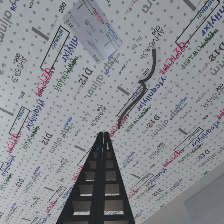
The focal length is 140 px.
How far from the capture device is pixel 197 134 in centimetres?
32.1

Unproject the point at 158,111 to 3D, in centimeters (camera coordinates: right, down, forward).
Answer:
(9.4, -0.1, 29.3)

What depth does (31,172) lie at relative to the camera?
0.356 metres

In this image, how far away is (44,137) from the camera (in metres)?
0.312

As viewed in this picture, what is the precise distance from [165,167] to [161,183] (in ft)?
0.194

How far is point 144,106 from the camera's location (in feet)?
0.944

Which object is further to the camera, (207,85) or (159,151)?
(159,151)

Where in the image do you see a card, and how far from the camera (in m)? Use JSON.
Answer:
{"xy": [92, 30], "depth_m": 0.227}

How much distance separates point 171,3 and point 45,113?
0.286 meters

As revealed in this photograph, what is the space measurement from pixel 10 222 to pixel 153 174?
0.465 meters

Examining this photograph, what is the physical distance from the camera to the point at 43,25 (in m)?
0.222

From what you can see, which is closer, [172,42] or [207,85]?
[172,42]

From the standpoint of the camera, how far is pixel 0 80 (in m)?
0.256

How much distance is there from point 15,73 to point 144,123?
262 mm

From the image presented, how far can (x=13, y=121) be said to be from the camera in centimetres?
29.3

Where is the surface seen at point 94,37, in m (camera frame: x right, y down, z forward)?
(-0.028, -0.120, 0.231)

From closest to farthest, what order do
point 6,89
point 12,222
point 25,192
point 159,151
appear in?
point 6,89, point 159,151, point 25,192, point 12,222

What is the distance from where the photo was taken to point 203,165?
0.364 metres
